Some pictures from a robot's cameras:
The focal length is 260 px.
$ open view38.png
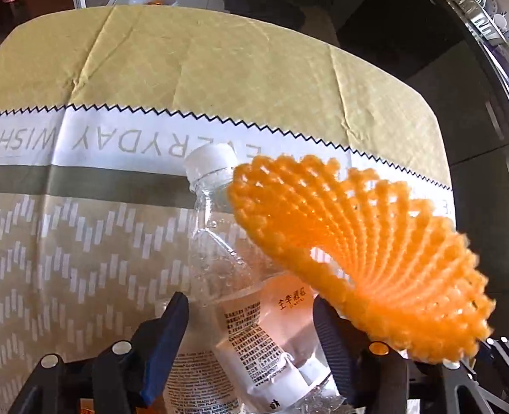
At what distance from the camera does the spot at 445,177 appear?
27.6 cm
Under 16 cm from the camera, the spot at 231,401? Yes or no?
Yes
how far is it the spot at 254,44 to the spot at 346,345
25.5 cm
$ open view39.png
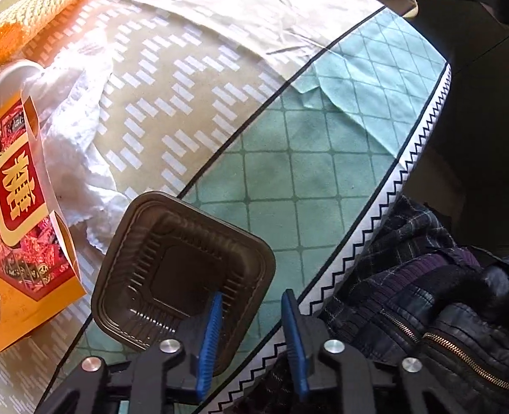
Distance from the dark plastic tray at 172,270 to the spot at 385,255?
25.6 cm
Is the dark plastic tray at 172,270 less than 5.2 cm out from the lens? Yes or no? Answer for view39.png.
No
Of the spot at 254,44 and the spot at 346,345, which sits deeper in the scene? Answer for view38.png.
The spot at 254,44
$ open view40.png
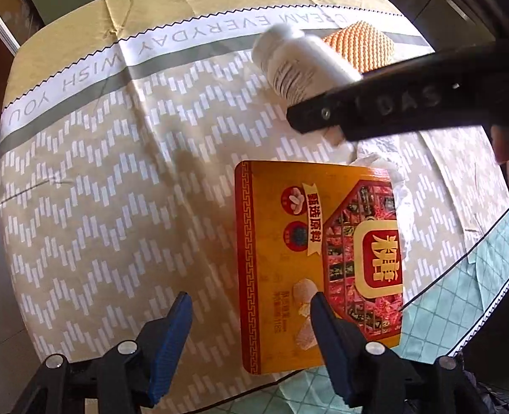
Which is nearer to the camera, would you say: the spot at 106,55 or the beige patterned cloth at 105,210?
The beige patterned cloth at 105,210
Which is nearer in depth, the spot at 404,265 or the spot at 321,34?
The spot at 404,265
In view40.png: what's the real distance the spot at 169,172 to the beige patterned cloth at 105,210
5.6 cm
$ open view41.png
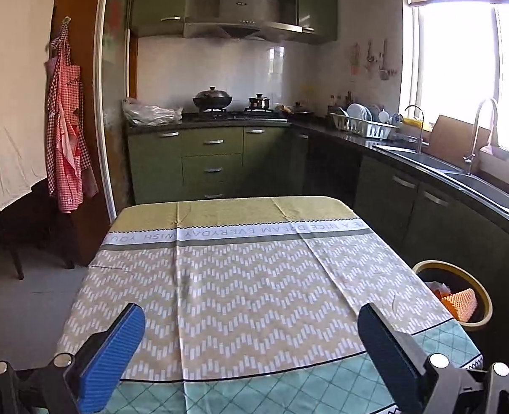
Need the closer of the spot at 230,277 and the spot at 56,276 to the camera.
The spot at 230,277
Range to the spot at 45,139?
96.7 cm
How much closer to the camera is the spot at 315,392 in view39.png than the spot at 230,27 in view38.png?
15.8 cm
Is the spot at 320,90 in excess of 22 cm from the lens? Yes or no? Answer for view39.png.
No
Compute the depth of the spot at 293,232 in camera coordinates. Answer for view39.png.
13.6 cm
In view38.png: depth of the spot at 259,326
11.2 cm
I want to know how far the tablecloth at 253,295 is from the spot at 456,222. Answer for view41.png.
80.9 cm
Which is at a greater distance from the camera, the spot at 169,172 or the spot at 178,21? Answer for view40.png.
The spot at 178,21
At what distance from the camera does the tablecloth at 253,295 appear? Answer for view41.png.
35.9 cm
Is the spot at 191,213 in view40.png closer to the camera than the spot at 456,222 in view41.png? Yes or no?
Yes
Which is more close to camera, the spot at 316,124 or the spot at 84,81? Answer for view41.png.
The spot at 84,81
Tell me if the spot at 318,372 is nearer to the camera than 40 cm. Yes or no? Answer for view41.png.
Yes
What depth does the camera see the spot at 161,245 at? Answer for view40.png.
17.0 cm
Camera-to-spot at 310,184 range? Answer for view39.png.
14.1 cm
